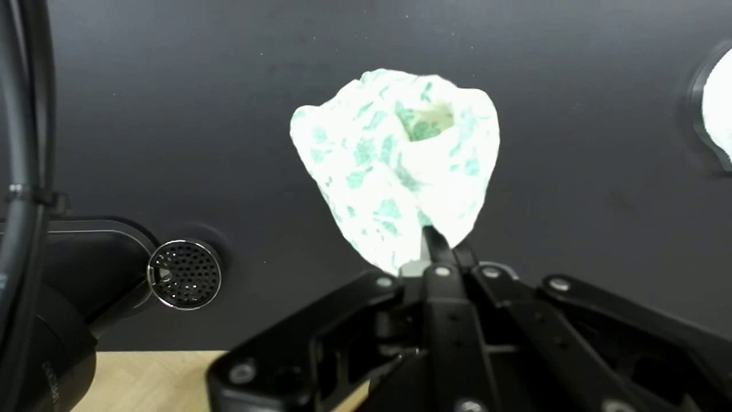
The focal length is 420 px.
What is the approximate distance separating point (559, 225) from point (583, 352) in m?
0.511

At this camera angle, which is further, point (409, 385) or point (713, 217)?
point (713, 217)

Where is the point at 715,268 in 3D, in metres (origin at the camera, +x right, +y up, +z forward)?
(0.478, -0.083, 0.577)

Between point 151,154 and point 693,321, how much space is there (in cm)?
76.3

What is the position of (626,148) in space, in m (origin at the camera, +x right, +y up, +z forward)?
(0.330, 0.076, 0.536)

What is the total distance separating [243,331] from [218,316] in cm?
3.9

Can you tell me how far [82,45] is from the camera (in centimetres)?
48.3

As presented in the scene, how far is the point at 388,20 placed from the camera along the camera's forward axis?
0.493 m

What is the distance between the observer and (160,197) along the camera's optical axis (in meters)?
0.525

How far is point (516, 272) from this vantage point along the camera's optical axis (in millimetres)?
566

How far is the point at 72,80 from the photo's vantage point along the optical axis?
0.491m

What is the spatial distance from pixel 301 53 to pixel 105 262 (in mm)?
329

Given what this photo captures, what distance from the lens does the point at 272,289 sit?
0.557 meters

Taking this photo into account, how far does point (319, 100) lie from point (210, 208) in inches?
7.58

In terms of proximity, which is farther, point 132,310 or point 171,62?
point 132,310

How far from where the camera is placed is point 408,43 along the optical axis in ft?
1.639

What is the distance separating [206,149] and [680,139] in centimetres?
59.8

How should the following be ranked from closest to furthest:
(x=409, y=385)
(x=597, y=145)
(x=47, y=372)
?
(x=409, y=385) → (x=47, y=372) → (x=597, y=145)

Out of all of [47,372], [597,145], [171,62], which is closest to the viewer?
[47,372]

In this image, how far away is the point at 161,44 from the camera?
487 mm

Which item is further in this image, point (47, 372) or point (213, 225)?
point (213, 225)

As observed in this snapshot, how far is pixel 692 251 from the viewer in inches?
22.41

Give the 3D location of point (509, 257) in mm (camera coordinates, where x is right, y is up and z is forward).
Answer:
(189, -66, 560)
